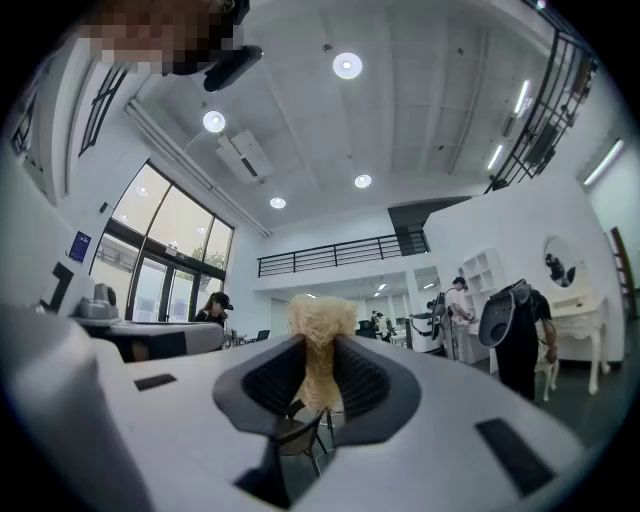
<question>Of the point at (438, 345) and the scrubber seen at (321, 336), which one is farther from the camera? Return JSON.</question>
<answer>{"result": "point at (438, 345)"}</answer>
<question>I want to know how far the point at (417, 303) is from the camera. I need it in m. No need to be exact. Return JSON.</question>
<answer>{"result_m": 3.74}</answer>
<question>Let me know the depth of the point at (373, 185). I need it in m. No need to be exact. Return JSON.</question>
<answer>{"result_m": 5.29}</answer>
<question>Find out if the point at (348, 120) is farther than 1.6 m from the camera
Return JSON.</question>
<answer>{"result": true}</answer>
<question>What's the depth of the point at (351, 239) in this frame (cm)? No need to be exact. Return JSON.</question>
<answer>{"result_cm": 500}</answer>
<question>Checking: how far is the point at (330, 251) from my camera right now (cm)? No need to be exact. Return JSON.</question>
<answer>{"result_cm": 504}</answer>
